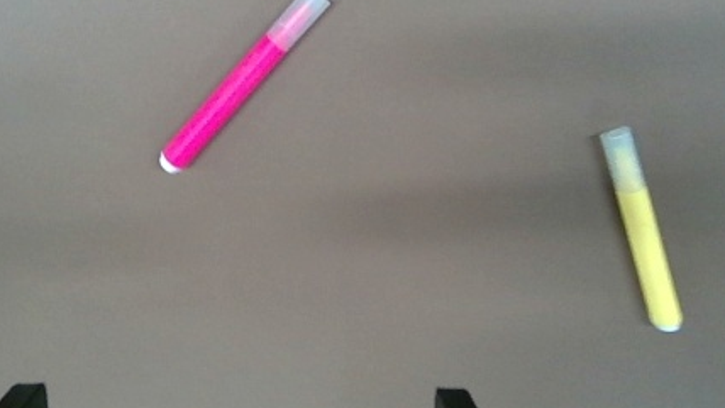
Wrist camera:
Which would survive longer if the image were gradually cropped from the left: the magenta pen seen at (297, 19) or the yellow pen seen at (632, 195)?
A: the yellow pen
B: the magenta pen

A

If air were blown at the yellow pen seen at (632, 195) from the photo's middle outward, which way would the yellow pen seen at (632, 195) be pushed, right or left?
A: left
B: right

B

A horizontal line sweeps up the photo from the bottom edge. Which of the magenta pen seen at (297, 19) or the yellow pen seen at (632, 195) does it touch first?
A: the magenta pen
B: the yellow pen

B

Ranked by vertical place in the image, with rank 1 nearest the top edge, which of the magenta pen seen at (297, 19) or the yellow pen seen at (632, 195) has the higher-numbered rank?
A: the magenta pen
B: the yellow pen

B

